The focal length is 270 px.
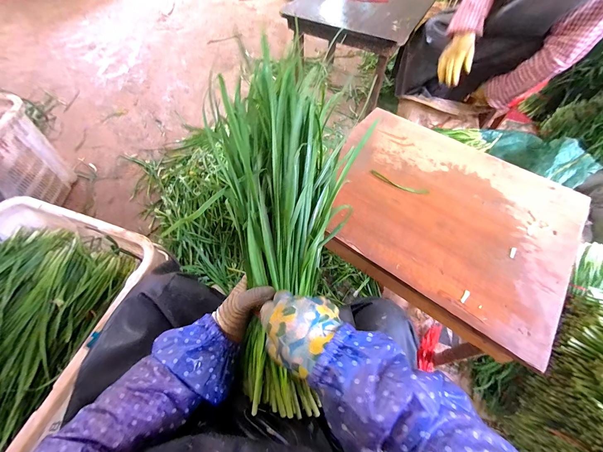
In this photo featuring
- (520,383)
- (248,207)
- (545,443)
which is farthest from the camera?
(520,383)

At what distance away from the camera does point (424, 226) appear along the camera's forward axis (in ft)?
1.931

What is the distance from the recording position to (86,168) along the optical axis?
114.8cm

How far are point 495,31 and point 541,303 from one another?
3.002 feet

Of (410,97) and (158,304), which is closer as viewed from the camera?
(158,304)

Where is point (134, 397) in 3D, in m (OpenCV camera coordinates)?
(-0.191, 0.196, 0.306)

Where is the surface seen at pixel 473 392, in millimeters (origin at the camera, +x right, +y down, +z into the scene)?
(474, 458, 735)

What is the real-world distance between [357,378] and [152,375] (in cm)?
24.5

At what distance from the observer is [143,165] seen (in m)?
1.170

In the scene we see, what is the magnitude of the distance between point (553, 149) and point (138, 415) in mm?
1256

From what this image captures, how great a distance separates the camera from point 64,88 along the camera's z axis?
1405mm

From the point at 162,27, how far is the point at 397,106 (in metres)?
1.634

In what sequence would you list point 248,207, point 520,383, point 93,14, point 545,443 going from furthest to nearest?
1. point 93,14
2. point 520,383
3. point 545,443
4. point 248,207

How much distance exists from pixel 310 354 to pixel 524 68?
117.9cm

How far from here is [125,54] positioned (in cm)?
154.7

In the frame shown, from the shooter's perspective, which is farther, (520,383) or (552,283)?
(520,383)

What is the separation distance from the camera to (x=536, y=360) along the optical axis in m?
0.447

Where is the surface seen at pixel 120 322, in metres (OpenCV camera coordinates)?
(-0.282, 0.151, 0.417)

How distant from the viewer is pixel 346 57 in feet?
5.255

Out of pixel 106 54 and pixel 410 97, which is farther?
pixel 106 54

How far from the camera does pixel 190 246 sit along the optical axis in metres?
0.868

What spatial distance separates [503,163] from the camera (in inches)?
27.31

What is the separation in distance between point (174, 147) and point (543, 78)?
144.4 centimetres
